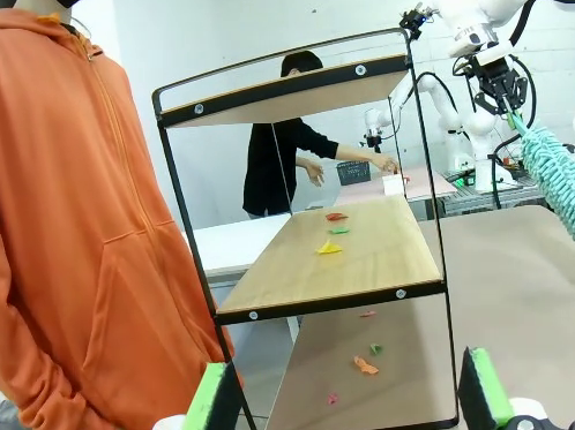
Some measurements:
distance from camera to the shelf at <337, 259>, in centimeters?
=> 42.9cm.
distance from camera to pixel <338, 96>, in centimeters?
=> 36.0cm.
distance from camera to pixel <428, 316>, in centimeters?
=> 58.2cm.
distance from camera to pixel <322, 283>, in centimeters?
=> 37.4cm.
